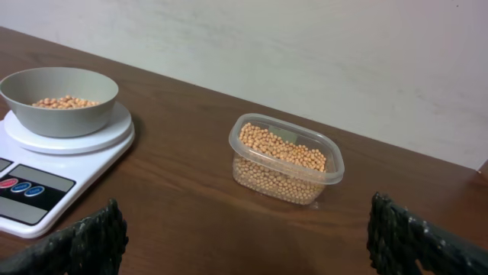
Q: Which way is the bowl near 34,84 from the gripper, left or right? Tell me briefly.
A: Hmm, left.
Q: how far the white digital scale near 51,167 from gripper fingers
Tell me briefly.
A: My estimate: 0.273 meters.
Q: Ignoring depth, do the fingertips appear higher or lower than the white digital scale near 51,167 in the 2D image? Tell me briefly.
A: In the 2D image, the fingertips appear lower than the white digital scale near 51,167.
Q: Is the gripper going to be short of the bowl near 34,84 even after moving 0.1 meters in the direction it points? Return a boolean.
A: true
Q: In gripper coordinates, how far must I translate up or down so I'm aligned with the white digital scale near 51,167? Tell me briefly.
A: It's 0.072 meters down in the gripper's frame.
